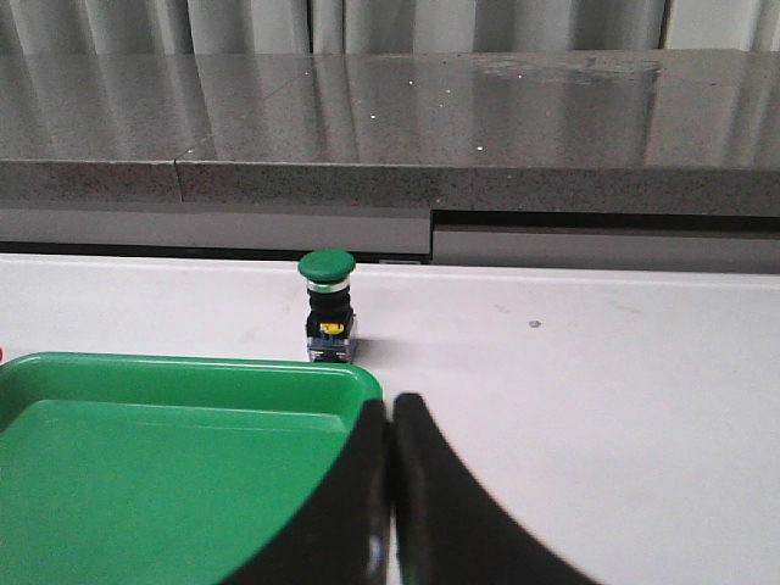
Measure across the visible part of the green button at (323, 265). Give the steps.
Actual span ~ 3.6 cm
Edge pixels: (299, 265), (354, 265)
Apparent span = 354 - 299 = 55 px
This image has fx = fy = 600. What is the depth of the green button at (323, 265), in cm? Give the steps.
Distance from the camera = focal length * actual span / apparent span = 600 * 3.6 / 55 = 39.3 cm
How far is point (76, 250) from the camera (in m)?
0.595
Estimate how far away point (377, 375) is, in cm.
41.1
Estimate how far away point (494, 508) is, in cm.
7.5
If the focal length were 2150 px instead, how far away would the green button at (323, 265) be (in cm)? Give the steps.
Distance from the camera = focal length * actual span / apparent span = 2150 * 3.6 / 55 = 140.7 cm
